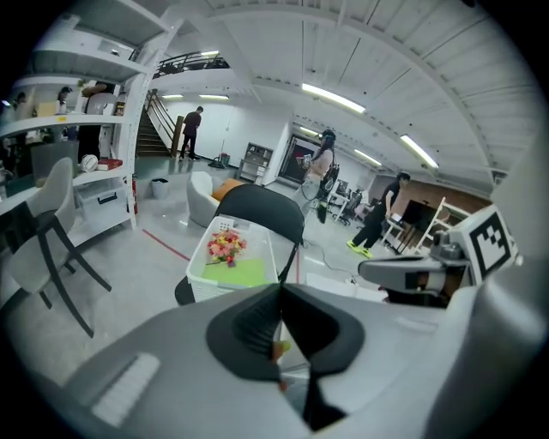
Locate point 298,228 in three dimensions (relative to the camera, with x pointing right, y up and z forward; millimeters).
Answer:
(91, -42, 612)

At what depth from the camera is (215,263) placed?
47.3cm

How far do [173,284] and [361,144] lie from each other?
604.8 centimetres

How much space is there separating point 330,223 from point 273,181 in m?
3.566

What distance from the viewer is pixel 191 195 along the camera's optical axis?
1205mm

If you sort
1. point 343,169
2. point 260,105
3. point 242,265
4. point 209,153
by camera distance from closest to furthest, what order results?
1. point 242,265
2. point 260,105
3. point 209,153
4. point 343,169

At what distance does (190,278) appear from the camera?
26.3 centimetres

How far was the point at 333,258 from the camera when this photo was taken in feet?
5.899

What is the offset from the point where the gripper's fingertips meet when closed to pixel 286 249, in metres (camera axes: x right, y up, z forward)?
(0.094, -0.324, 1.521)

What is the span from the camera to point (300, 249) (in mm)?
1720

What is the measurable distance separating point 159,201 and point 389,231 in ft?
17.689

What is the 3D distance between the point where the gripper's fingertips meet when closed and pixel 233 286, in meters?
0.249

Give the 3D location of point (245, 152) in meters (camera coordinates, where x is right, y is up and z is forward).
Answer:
(-1.079, 2.199, 3.867)

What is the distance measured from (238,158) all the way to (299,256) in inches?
155.17

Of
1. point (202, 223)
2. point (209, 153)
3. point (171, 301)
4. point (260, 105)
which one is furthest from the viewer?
point (209, 153)

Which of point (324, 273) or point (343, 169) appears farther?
point (343, 169)

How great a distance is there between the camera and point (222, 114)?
3.539 metres

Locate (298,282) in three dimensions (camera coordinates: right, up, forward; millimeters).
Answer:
(194, -613, 1180)

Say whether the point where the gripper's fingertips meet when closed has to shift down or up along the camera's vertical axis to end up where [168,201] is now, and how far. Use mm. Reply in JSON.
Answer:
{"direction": "up", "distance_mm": 308}

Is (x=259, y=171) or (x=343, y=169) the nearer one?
(x=259, y=171)

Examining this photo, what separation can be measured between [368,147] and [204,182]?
212.89 inches

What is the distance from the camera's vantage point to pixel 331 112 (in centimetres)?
286.5

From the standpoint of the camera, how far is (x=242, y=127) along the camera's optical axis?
3683mm

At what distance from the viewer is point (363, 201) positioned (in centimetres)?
330.8

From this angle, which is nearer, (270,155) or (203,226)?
(203,226)

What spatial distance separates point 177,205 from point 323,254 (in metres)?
2.213

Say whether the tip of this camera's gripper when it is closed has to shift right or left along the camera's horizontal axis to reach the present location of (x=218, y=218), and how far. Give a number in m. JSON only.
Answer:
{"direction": "left", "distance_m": 0.282}
